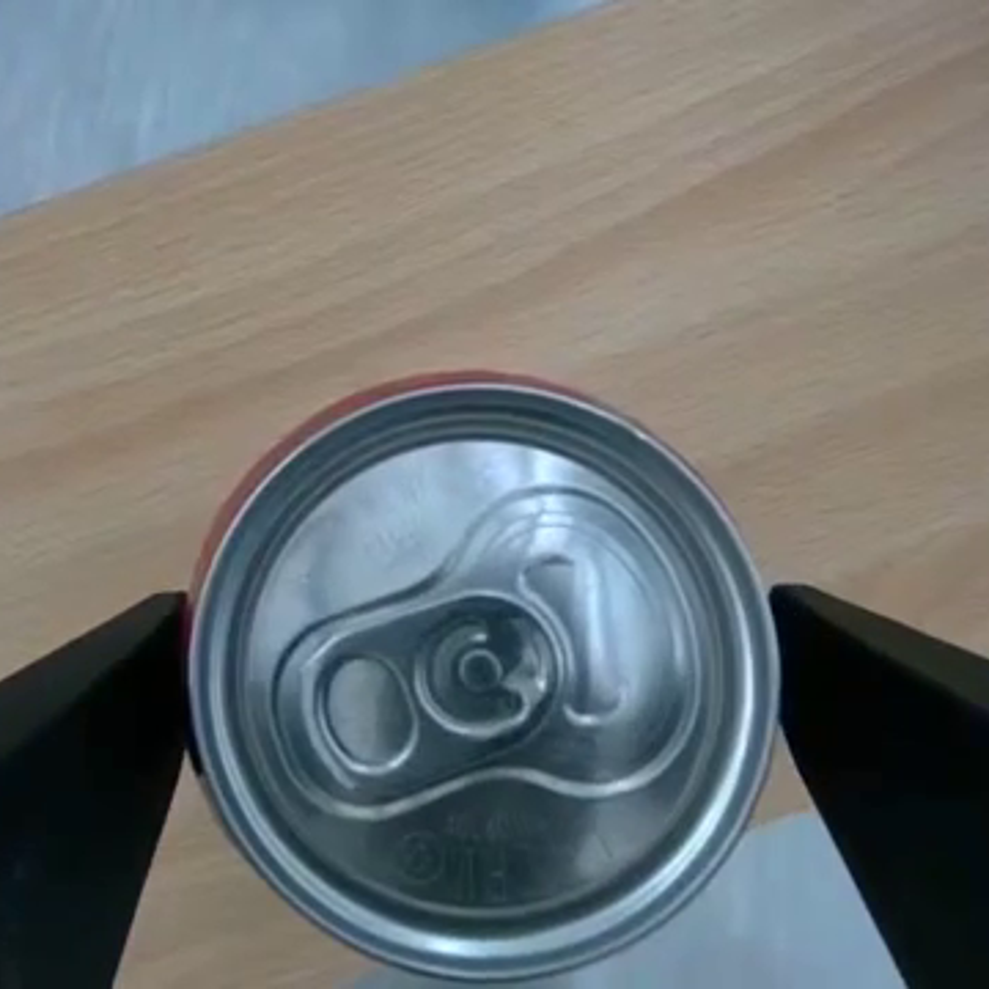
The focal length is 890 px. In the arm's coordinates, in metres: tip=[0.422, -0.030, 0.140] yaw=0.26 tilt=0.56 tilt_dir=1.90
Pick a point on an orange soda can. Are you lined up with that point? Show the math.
Orange soda can: pixel (479, 674)
Where the gripper would land: (484, 646)
Offset right in the picture ≈ -0.002 m
Offset up in the picture ≈ -0.004 m
Picture right, in the arm's axes = (cos(yaw), sin(yaw)) = (cos(0.26), sin(0.26)) = (0.966, 0.257)
Picture up, in the arm's axes = (-sin(yaw), cos(yaw)) = (-0.257, 0.966)
Move = offset right × picture right + offset up × picture up = -0.002 × (0.966, 0.257) + (-0.004) × (-0.257, 0.966) = (-0.001, -0.004) m
New position = tip + move = (0.422, -0.030) + (-0.001, -0.004) = (0.421, -0.034) m
Length of the move = √((-0.001)² + (-0.004)²) = 0.004 m
Lined up (within 0.02 m)? 0.004 < 0.02, so yes
